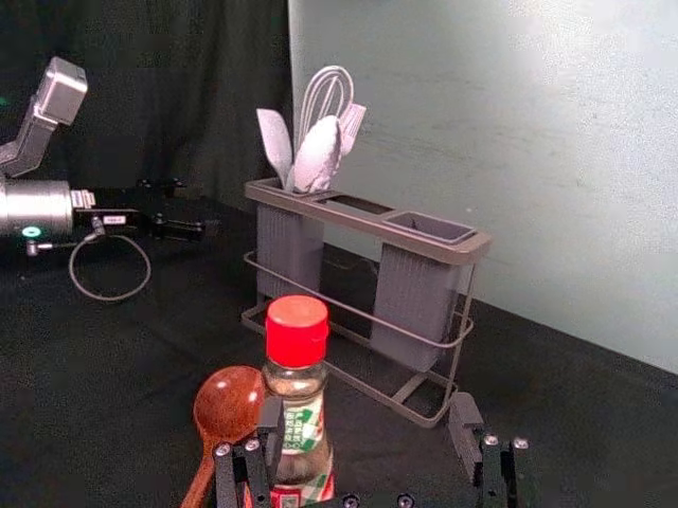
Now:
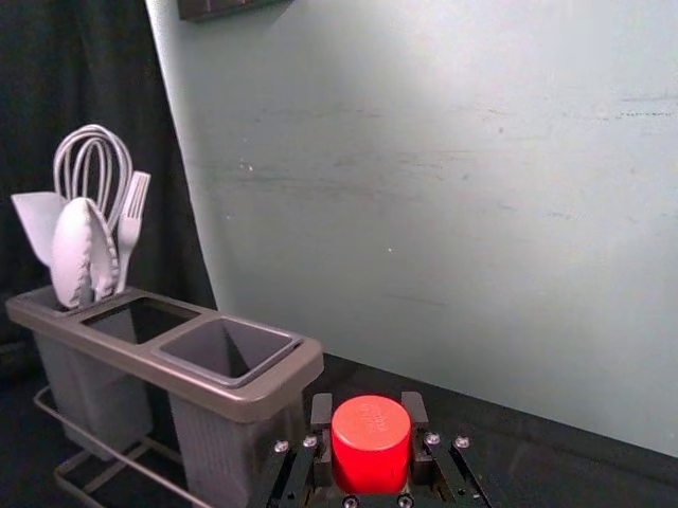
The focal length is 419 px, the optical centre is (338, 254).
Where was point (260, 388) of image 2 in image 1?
[464, 247]
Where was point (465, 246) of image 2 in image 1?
[539, 215]
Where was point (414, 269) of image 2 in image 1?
[487, 230]
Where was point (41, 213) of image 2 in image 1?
[271, 125]
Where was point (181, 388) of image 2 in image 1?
[407, 243]
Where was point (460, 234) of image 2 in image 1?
[536, 204]
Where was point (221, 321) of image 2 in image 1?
[410, 214]
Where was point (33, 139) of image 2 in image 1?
[174, 68]
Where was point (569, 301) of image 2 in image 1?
[624, 275]
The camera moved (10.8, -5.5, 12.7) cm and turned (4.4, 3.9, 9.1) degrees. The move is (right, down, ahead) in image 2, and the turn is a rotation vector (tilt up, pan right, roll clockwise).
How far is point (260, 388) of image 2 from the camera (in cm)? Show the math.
Same point in image 1: (464, 247)
Lens distortion: small
With the camera's turn undone = (464, 247) rotated by (-4.4, -3.9, -9.1) degrees = (433, 262)
Parallax in x = 433 - 260 = 173 px
Pixels from centre = 433 - 338 = 95 px
Depth = (focal length * move right - pixels from centre * move ahead) / parallax = (419 * 10.8 - 95 * 12.7) / 173 = (4525.2 - 1206.5) / 173 = 3318.7 / 173 = 19.2 cm
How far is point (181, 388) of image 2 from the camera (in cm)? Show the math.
Same point in image 1: (407, 243)
Lens distortion: small
With the camera's turn undone = (407, 243) rotated by (-4.4, -3.9, -9.1) degrees = (378, 267)
Parallax in x = 378 - 181 = 197 px
Pixels from centre = 378 - 338 = 40 px
Depth = (focal length * move right - pixels from centre * move ahead) / parallax = (419 * 10.8 - 40 * 12.7) / 197 = (4525.2 - 508) / 197 = 4017.2 / 197 = 20.4 cm
